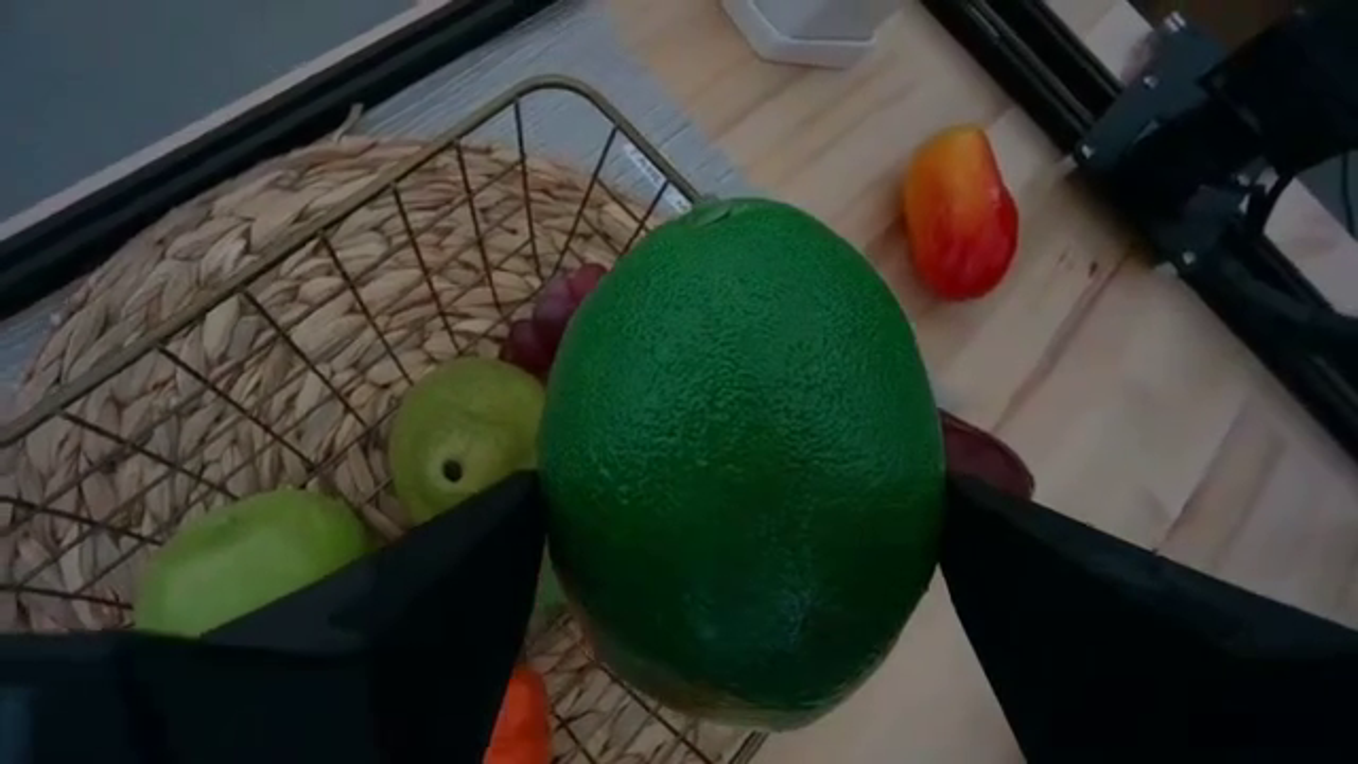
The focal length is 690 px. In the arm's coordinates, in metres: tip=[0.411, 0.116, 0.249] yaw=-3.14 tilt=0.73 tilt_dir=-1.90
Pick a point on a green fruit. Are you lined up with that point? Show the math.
Green fruit: at (743, 438)
Going straight down, the gripper lands at: (747, 508)
Error right in the image ~ -0.010 m
Error up in the image ~ 0.005 m
Image right, in the arm's axes = (cos(yaw), sin(yaw)) = (cos(-3.14), sin(-3.14)) = (-1.000, -0.002)
Image up, in the arm's axes = (-sin(yaw), cos(yaw)) = (0.002, -1.000)
Move = error right * image right + error up * image up = -0.010 * (-1.000, -0.002) + 0.005 * (0.002, -1.000) = (0.010, -0.005) m
Target = tip + move = (0.411, 0.116) + (0.010, -0.005) = (0.421, 0.111) m
Length of the move = sqrt(0.010**2 + (-0.005)**2) = 0.011 m
Lined up (within 0.02 m)? 0.011 < 0.02, so yes
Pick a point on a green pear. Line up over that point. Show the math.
Green pear: at (463, 427)
Going straight down, the gripper lands at: (747, 508)
Error right in the image ~ -0.051 m
Error up in the image ~ 0.051 m
Image right, in the arm's axes = (cos(yaw), sin(yaw)) = (cos(-3.14), sin(-3.14)) = (-1.000, -0.002)
Image up, in the arm's axes = (-sin(yaw), cos(yaw)) = (0.002, -1.000)
Move = error right * image right + error up * image up = -0.051 * (-1.000, -0.002) + 0.051 * (0.002, -1.000) = (0.051, -0.051) m
Target = tip + move = (0.411, 0.116) + (0.051, -0.051) = (0.462, 0.065) m
Length of the move = sqrt(0.051**2 + (-0.051)**2) = 0.072 m
Lined up before moving (within 0.02 m)? 0.072 >= 0.02, so no
